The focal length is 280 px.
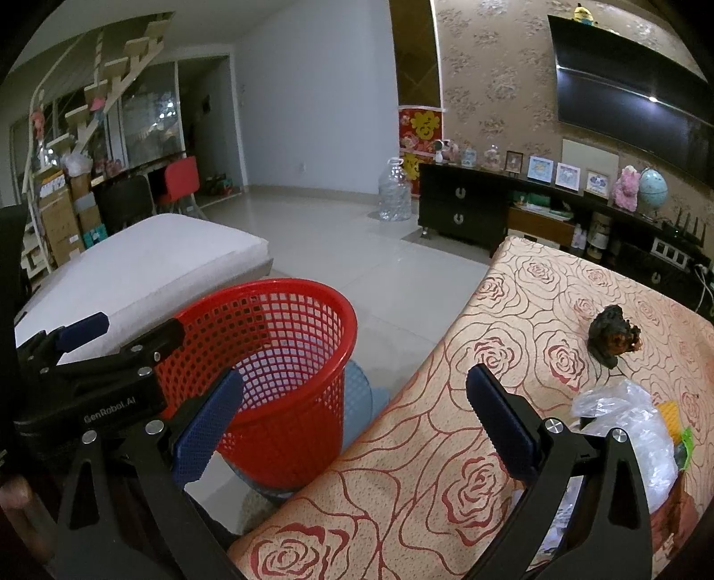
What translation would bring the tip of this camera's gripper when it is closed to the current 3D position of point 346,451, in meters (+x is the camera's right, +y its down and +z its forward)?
(-0.007, 0.091, 0.067)

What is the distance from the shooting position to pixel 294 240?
1676 millimetres

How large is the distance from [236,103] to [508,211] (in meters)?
3.474

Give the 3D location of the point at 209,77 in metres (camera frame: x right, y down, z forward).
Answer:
(-2.219, -3.288, 2.772)

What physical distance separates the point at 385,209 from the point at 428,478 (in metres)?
1.846

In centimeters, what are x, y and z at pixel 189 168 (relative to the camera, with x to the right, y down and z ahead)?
(-142.1, -107.5, 188.8)

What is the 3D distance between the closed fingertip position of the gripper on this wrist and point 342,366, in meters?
0.062

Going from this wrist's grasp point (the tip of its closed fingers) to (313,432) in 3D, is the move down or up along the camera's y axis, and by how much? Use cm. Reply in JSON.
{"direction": "down", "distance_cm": 7.5}

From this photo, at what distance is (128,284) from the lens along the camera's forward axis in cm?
40.6

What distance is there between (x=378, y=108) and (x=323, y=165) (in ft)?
2.698

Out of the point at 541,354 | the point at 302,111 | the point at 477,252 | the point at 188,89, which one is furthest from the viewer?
the point at 188,89

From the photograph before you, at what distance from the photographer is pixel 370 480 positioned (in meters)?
0.173

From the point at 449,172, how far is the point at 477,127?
53.3 cm

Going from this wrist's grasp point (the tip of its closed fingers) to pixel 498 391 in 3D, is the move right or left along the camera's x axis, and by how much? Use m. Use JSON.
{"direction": "right", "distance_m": 0.050}

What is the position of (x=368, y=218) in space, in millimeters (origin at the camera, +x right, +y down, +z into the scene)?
(100, -530, 1908)

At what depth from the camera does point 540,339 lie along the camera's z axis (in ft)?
0.919

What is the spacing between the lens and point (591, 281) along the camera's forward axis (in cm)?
37.7

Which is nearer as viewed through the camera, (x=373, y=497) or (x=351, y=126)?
(x=373, y=497)

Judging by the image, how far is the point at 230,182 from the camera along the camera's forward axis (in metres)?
3.518

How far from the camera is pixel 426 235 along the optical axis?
1.543 meters

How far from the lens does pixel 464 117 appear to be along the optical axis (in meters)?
1.389

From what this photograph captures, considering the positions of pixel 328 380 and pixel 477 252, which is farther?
pixel 477 252

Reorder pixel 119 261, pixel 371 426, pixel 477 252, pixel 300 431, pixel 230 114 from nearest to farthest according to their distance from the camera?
pixel 300 431 → pixel 371 426 → pixel 119 261 → pixel 477 252 → pixel 230 114

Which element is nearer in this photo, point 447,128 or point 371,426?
point 371,426

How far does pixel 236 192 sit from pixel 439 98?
297.4cm

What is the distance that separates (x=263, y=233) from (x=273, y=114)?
165.6cm

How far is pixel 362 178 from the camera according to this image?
2.184 metres
